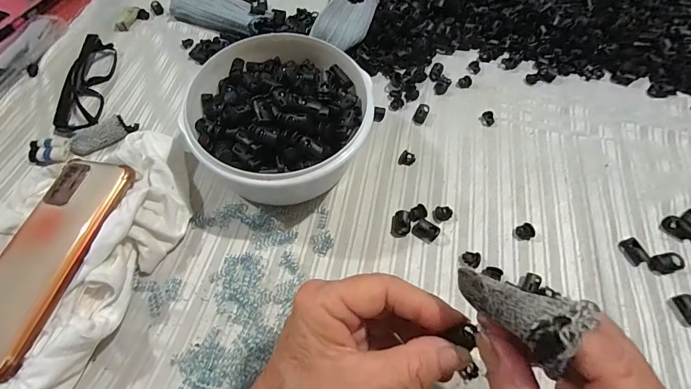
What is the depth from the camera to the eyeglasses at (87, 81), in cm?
39.8
